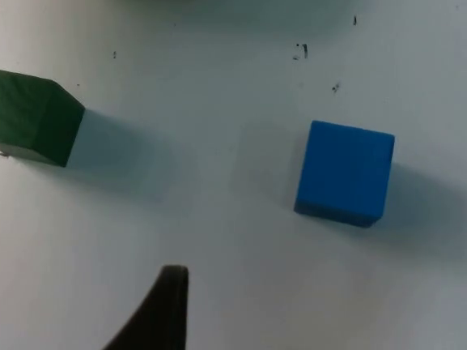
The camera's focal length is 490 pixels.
- Before the grasp: does the blue cube at pixel <345, 172> fit within a 2 cm grip aperture? Return JSON.
- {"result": false}
- Depth reading at the blue cube at pixel <345, 172>? [cm] Roughly is fine. Return JSON.
- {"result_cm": 29}
